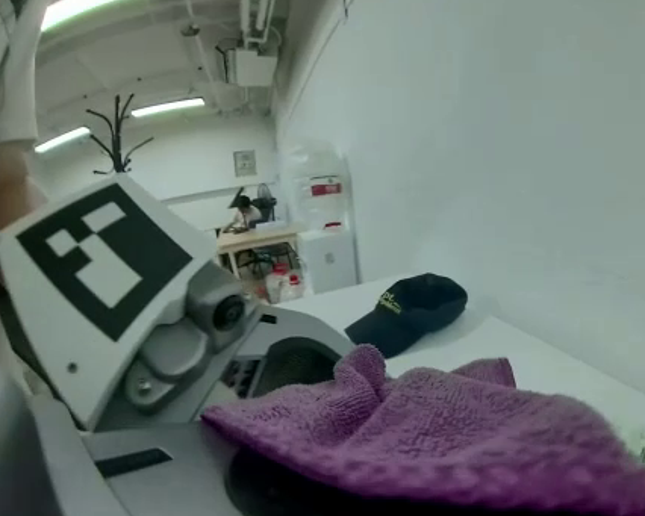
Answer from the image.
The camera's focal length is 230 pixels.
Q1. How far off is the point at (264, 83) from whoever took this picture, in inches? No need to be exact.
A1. About 117 in.

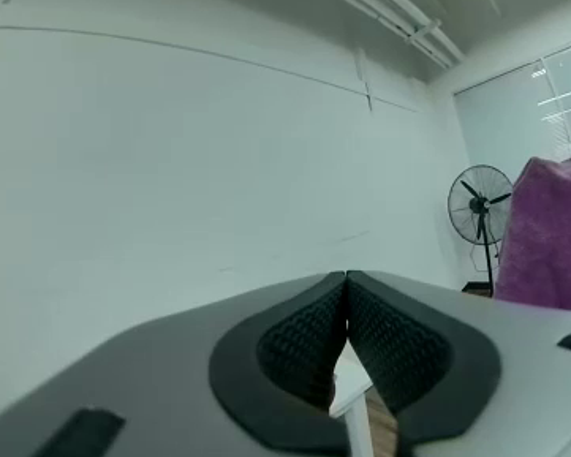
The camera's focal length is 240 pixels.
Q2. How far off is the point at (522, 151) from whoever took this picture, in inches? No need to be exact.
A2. About 61 in.

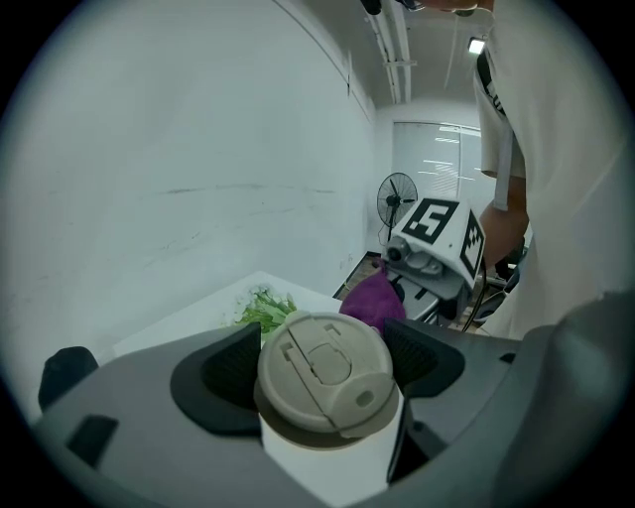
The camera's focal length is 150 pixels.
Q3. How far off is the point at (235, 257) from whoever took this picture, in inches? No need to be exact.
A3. About 19 in.

